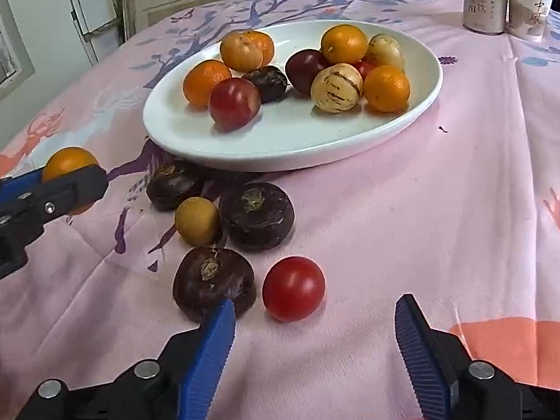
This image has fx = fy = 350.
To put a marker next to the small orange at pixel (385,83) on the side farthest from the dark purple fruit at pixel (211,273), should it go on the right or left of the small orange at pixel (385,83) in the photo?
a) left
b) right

b

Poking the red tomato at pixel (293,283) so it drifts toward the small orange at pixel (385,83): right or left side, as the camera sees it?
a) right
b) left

b

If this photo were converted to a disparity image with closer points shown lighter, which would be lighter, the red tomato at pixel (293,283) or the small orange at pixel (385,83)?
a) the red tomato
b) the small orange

a

